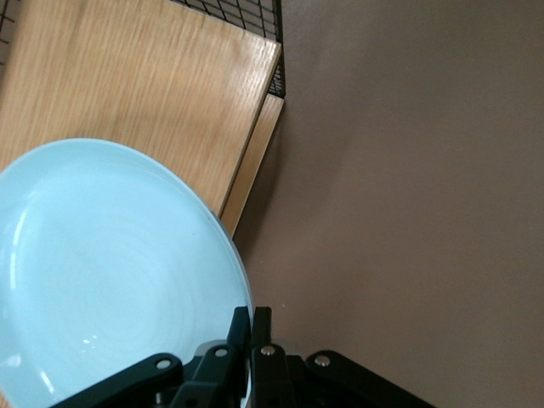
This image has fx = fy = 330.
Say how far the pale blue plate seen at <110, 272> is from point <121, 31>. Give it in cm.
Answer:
13.6 centimeters
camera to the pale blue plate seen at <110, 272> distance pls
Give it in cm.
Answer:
17.6 centimeters
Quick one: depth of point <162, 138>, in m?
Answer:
0.191 meters
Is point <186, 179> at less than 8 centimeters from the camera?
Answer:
nope
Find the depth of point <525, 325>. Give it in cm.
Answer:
36.2 centimeters
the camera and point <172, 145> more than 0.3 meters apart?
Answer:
nope
